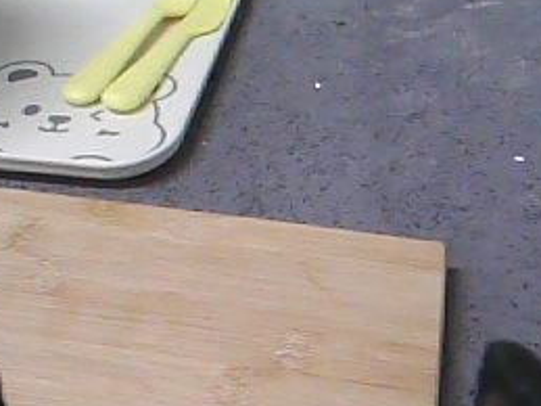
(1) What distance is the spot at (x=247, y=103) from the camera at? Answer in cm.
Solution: 54.3 cm
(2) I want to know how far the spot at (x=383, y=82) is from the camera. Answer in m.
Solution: 0.565 m
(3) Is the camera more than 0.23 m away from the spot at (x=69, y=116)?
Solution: yes
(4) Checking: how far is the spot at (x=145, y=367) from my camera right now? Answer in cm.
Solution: 36.4 cm
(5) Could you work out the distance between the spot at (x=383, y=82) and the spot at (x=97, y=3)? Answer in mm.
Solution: 193 mm
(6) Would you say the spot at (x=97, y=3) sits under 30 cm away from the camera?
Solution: no
